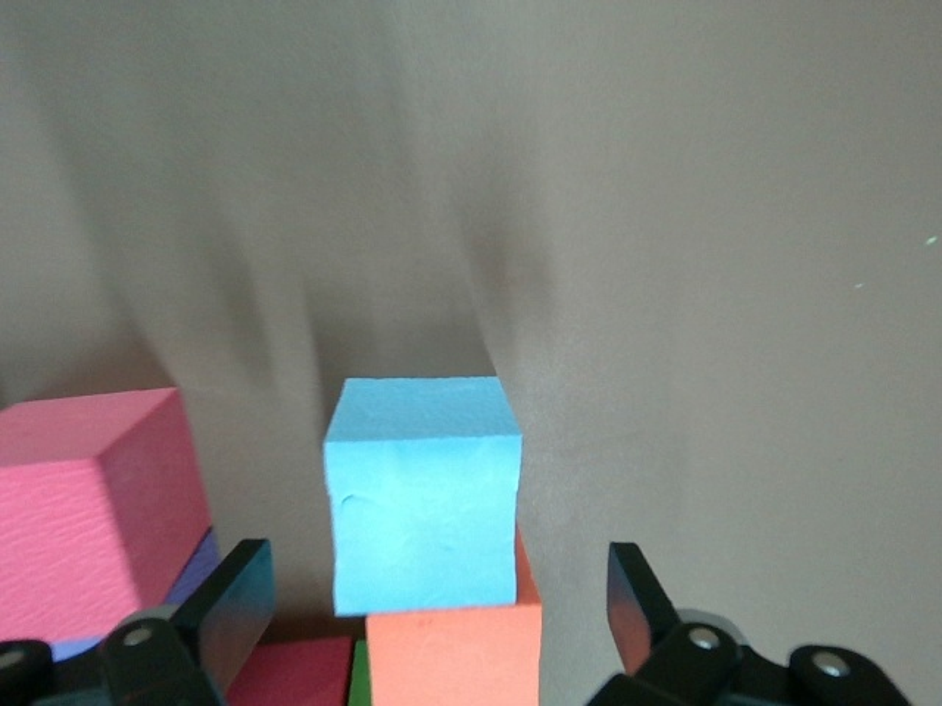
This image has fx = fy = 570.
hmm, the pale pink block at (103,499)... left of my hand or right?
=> left
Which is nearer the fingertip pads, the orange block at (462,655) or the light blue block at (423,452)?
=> orange block
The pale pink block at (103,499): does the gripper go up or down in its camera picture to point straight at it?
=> up
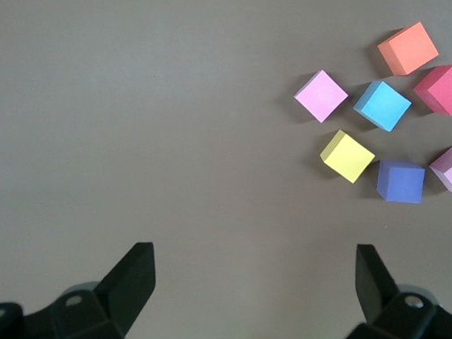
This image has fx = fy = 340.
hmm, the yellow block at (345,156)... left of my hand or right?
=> right
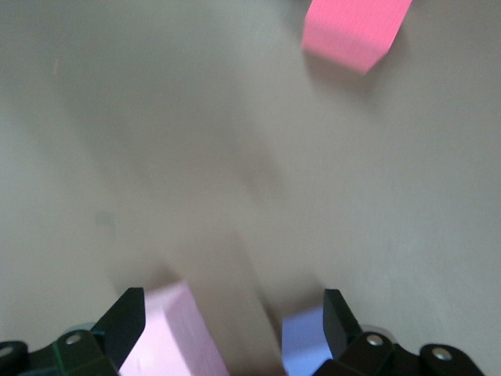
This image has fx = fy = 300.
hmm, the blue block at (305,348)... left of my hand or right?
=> right
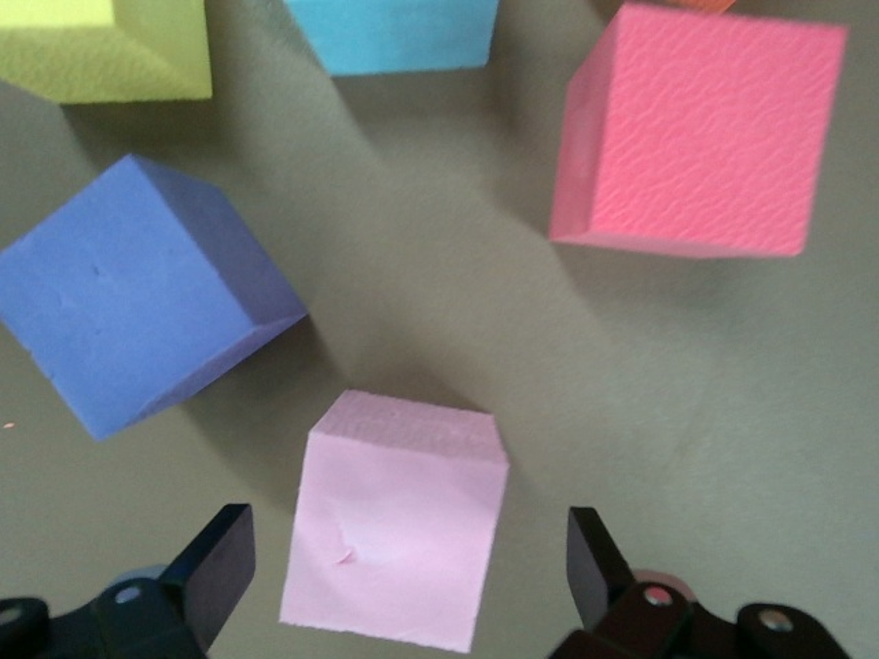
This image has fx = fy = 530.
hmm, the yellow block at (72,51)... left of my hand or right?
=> left
